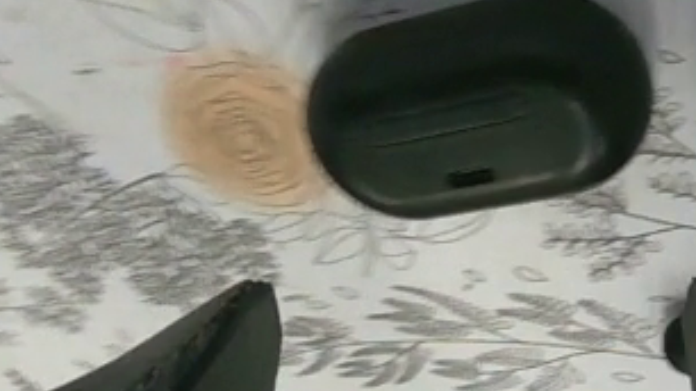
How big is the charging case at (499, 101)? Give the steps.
Physical span ≈ 6.3 cm
Edge pixels: (311, 143), (647, 69)
Apparent span = √((647 − 311)² + (143 − 69)²) = 344 px
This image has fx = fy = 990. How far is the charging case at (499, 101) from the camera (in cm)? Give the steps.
Depth = focal length × physical span / apparent span = 990 × 6.3 / 344 = 18.1 cm
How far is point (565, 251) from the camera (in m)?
0.215
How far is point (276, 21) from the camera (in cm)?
19.7
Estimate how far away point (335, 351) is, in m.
0.254
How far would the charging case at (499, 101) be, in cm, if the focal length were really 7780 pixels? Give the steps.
Depth = focal length × physical span / apparent span = 7780 × 6.3 / 344 = 142.5 cm
